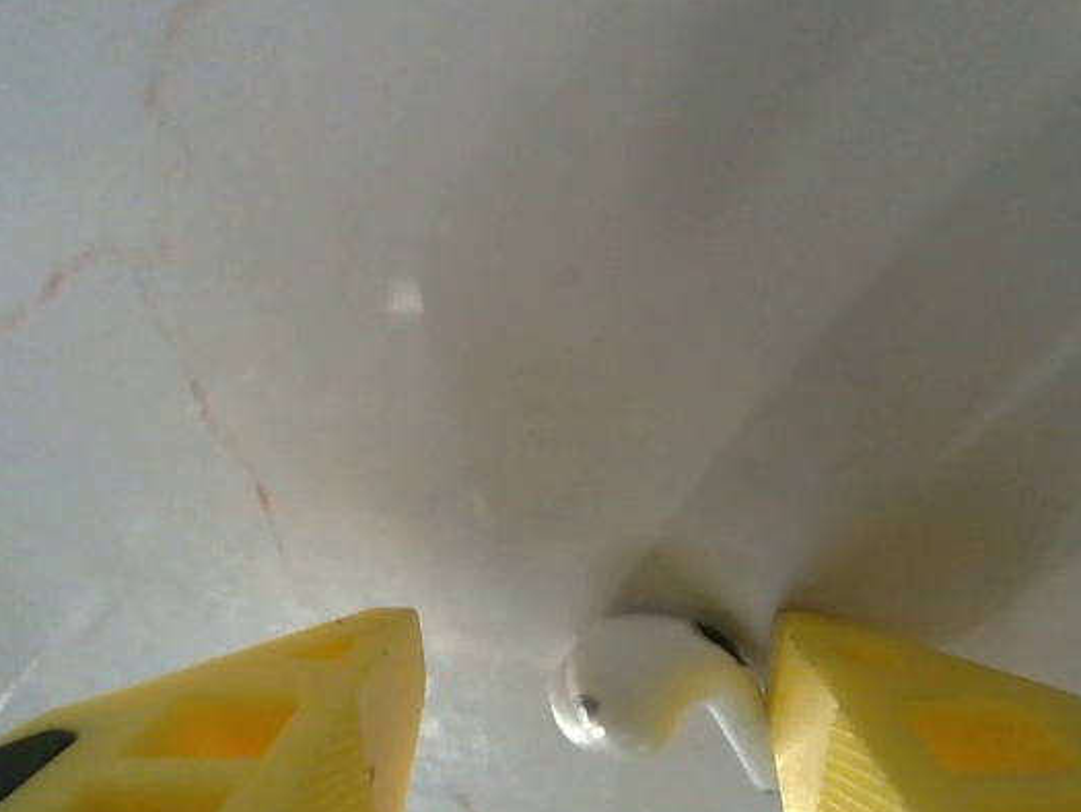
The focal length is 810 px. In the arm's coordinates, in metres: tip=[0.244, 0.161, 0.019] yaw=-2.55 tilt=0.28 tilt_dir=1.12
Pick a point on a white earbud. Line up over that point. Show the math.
White earbud: at (641, 689)
Where the gripper would land: (596, 649)
Offset right in the picture ~ 0.006 m
Offset up in the picture ~ 0.000 m
Picture right, in the arm's axes = (cos(yaw), sin(yaw)) = (cos(-2.55), sin(-2.55)) = (-0.830, -0.558)
Picture up, in the arm's axes = (-sin(yaw), cos(yaw)) = (0.558, -0.830)
Move = offset right * picture right + offset up * picture up = 0.006 * (-0.830, -0.558) + 0.000 * (0.558, -0.830) = (-0.005, -0.003) m
Goal = tip + move = (0.244, 0.161) + (-0.005, -0.003) = (0.239, 0.158) m
Length of the move = sqrt((-0.005)**2 + (-0.003)**2) = 0.006 m
Already lined up (within 0.02 m)? 0.006 < 0.02, so yes
